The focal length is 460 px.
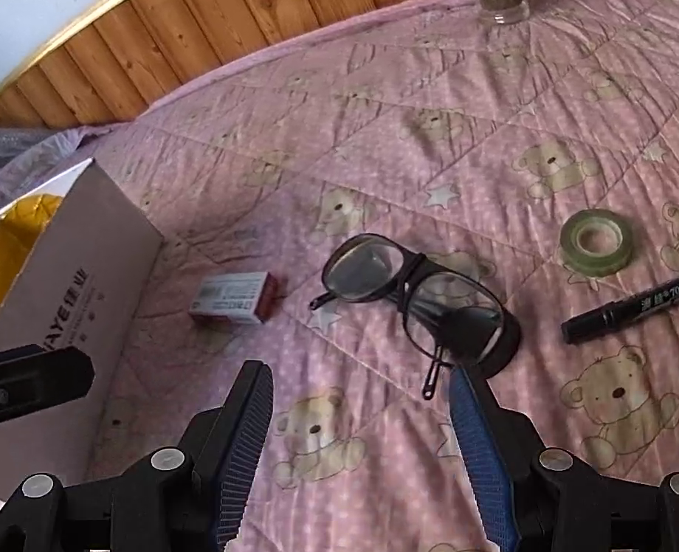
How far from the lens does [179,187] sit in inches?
20.22

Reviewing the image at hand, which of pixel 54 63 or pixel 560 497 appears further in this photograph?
pixel 54 63

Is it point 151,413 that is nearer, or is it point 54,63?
point 151,413

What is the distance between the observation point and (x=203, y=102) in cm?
65.8

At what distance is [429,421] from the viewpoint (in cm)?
23.8

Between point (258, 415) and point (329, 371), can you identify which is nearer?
point (258, 415)

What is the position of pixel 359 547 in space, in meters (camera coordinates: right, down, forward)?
(0.009, 0.142, 0.207)

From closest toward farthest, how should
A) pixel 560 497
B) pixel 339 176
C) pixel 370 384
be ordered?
pixel 560 497, pixel 370 384, pixel 339 176

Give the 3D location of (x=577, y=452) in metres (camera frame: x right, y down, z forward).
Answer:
(0.117, 0.089, 0.192)

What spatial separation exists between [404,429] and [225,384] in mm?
136

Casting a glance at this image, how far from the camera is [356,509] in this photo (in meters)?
0.22

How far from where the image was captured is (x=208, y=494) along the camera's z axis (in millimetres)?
74

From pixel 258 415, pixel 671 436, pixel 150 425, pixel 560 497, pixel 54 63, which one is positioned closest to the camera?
pixel 560 497

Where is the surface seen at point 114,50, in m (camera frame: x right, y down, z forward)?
(-0.408, -0.396, 0.669)

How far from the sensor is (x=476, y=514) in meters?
0.20

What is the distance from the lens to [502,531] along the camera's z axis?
7.0 centimetres

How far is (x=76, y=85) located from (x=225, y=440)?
0.91 m

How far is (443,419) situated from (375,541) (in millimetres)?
76

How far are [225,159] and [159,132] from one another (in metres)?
0.23

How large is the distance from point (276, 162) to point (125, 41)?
0.47 meters

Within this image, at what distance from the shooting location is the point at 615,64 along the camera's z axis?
35.2cm

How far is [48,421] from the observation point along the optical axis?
0.28m

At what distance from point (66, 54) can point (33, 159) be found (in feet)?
0.79
